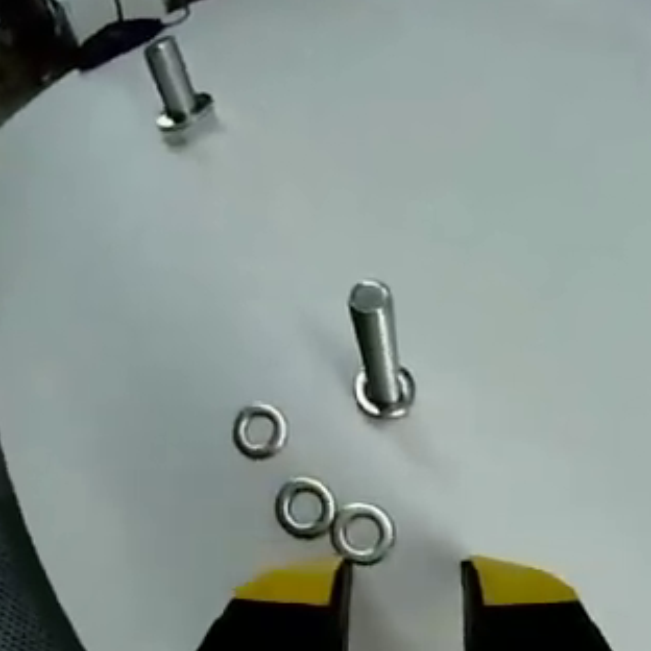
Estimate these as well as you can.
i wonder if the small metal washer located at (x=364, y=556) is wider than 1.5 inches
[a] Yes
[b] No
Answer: b
